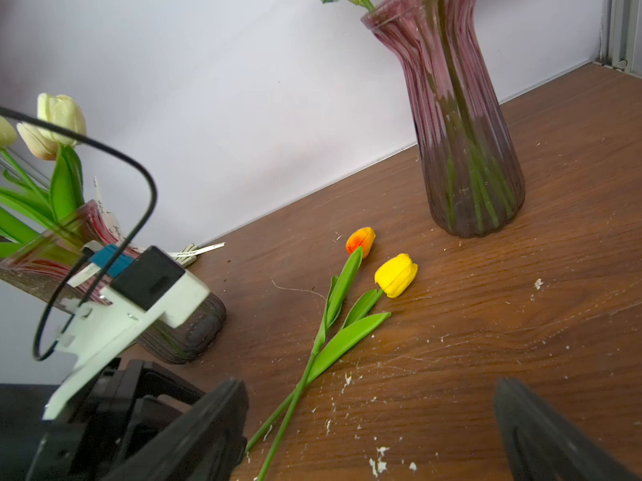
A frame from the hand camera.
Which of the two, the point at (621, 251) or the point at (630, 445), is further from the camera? the point at (621, 251)
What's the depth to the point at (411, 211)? 37.8 cm
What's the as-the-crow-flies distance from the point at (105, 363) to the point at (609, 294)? 34.6 cm
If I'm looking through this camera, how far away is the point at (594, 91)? 33.1 cm
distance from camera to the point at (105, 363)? 18.2 cm
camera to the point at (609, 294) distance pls 17.5 cm
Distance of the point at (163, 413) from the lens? 18.4 cm
